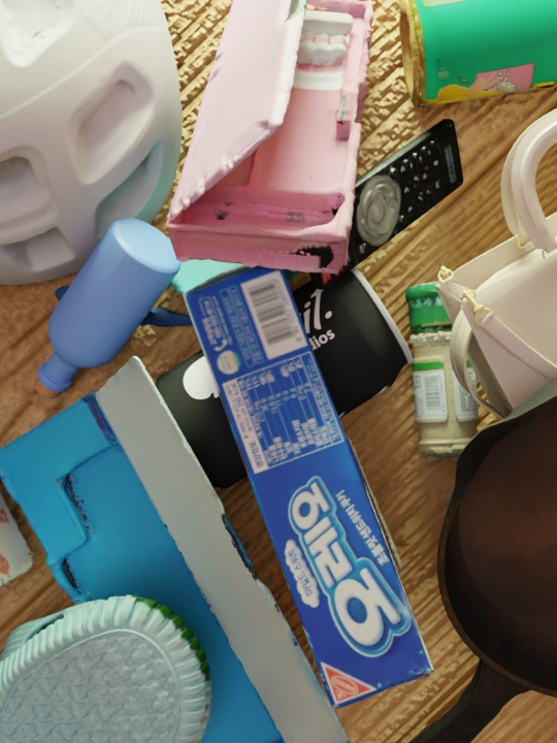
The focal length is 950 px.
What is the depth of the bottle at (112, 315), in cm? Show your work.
Opposite edges: (154, 227), (47, 389)
Actual size parallel to the image plane ≈ 12.0 cm
Apparent size = sqrt((154 - 47)^2 + (389 - 227)^2) = 194 px
Depth = focal length * actual size / apparent size = 950 * 12.0 / 194 = 58.8 cm
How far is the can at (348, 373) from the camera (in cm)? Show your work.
Opposite edges: (185, 438), (386, 311)
Actual size parallel to the image plane ≈ 14.4 cm
Apparent size = sqrt((386 - 185)^2 + (438 - 311)^2) = 238 px
Depth = focal length * actual size / apparent size = 950 * 14.4 / 238 = 57.5 cm
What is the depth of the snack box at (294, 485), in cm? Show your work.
Opposite edges: (232, 273), (383, 691)
Actual size parallel to the image plane ≈ 23.6 cm
Apparent size = sqrt((383 - 232)^2 + (691 - 273)^2) = 444 px
Depth = focal length * actual size / apparent size = 950 * 23.6 / 444 = 50.5 cm
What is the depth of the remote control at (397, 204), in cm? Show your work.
Opposite edges: (452, 121), (345, 268)
Actual size parallel to the image plane ≈ 10.9 cm
Apparent size = sqrt((452 - 345)^2 + (268 - 121)^2) = 182 px
Depth = focal length * actual size / apparent size = 950 * 10.9 / 182 = 56.9 cm
